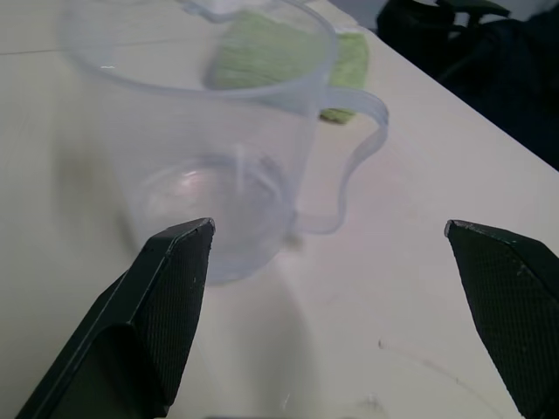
farther item, the spot at pixel (281, 278) vs the spot at pixel (528, 401) = spot at pixel (281, 278)
more distant: the spot at pixel (203, 286) or the spot at pixel (166, 345) = spot at pixel (203, 286)
distance camera to the spot at pixel (526, 381) (centimetres) = 6.7
camera range to the spot at pixel (266, 365) (centimetres) = 15.0
depth of the spot at pixel (301, 399) (centimetres) = 14.4
the spot at pixel (301, 399) / the spot at pixel (281, 278) distance (centimetres) = 5.7
